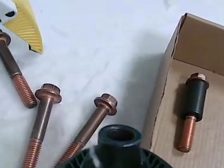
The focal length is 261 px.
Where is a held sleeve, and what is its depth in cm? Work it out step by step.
Location: (119, 145)
Edges: (100, 167), (140, 167)
Span in the image = 140 - 100 = 40 px
True span ≈ 1.8 cm
Distance from the camera = focal length × true span / span in the image = 261 × 1.8 / 40 = 11.7 cm
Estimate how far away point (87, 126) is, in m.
0.219
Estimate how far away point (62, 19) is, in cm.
28.4
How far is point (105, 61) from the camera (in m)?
0.268
